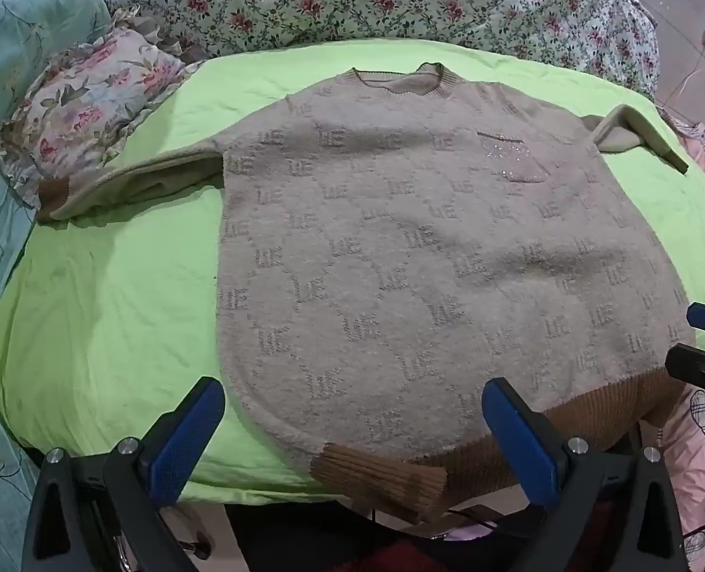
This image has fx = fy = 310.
> What's the distance from my viewpoint to the surface at column 459, row 116? Give it in inches. Roughly is fine. Answer in a sentence.
Judging by eye, the surface at column 459, row 116 is 14in from the camera.
> Depth to the surface at column 349, row 421, please. Give it in inches. Roughly is fine. Answer in a sentence.
The camera sees the surface at column 349, row 421 at a depth of 7in.
> Work out how far the surface at column 226, row 494 is from the camera's viewpoint. Give it in inches. Roughly is fine. Answer in a sentence.
From the lens, the surface at column 226, row 494 is about 7in away.
> Figure out whether the surface at column 546, row 132 or the surface at column 116, row 356 is nearer the camera. Answer in a sentence.
Checking the surface at column 116, row 356 against the surface at column 546, row 132, the one with less depth is the surface at column 116, row 356.
